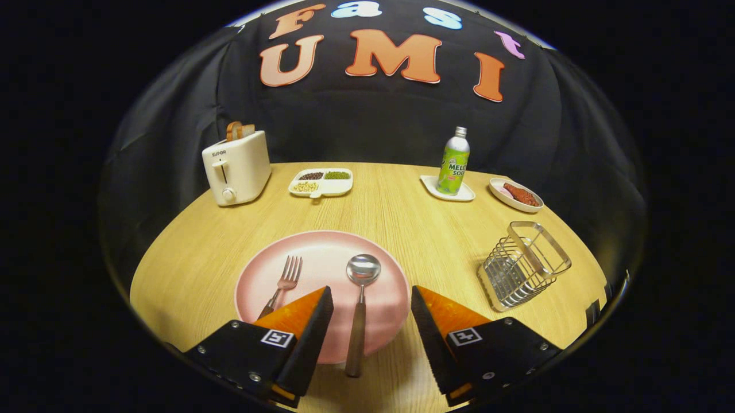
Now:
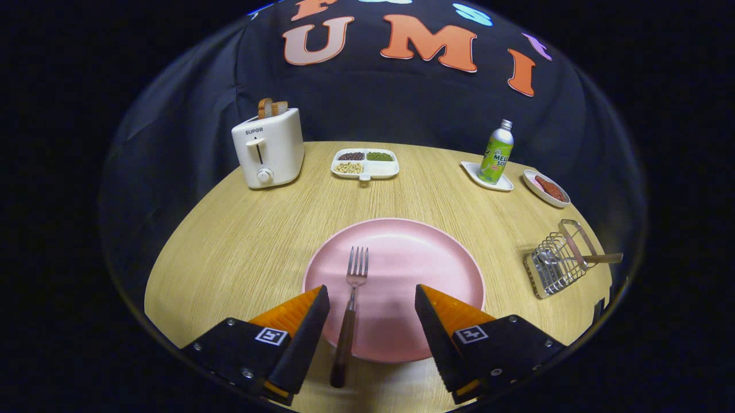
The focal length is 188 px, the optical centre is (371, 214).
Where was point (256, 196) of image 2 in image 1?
[223, 212]
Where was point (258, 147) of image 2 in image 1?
[223, 168]
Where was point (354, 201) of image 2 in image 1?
[303, 217]
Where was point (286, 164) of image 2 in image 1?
[248, 184]
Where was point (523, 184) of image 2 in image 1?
[489, 194]
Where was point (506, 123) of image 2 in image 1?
[460, 130]
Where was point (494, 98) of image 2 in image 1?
[458, 108]
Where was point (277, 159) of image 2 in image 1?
[239, 179]
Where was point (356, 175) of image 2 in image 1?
[309, 193]
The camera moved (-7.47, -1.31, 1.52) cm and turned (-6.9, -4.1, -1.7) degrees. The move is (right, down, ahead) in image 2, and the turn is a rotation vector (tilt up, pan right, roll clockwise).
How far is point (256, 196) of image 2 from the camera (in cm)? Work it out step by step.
Match in image 1: (223, 212)
Lens distortion: too large to triangulate
Depth by eye: about 33.4 cm
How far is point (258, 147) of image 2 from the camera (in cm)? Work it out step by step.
Match in image 1: (223, 168)
Lens distortion: too large to triangulate
Depth by eye: about 28.2 cm
